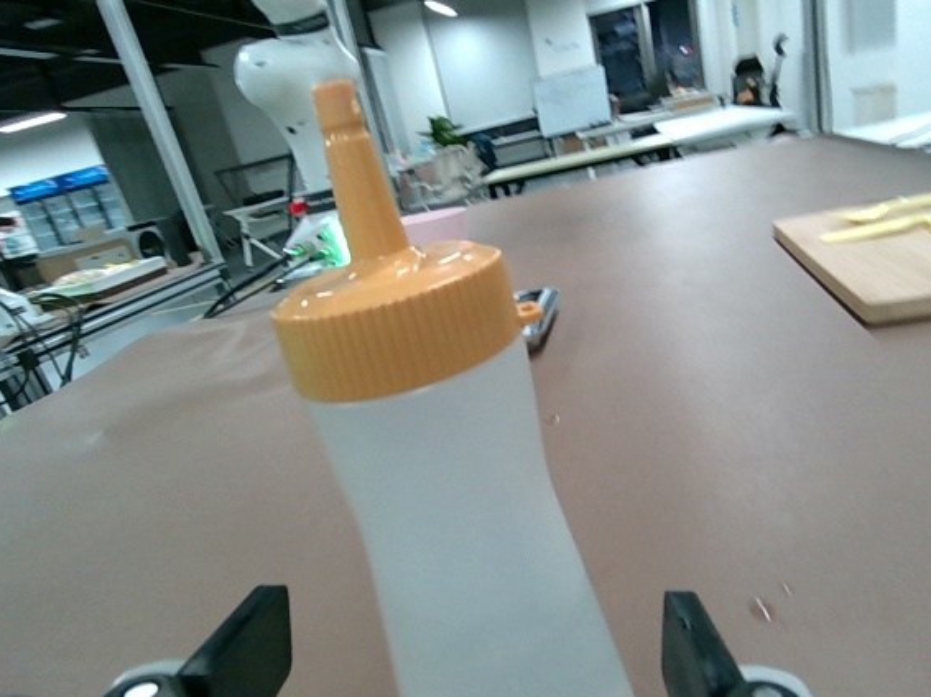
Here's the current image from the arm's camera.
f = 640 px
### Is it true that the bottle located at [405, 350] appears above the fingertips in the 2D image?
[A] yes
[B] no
A

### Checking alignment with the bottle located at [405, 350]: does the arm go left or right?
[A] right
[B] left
B

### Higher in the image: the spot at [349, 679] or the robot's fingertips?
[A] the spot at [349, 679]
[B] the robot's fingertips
B

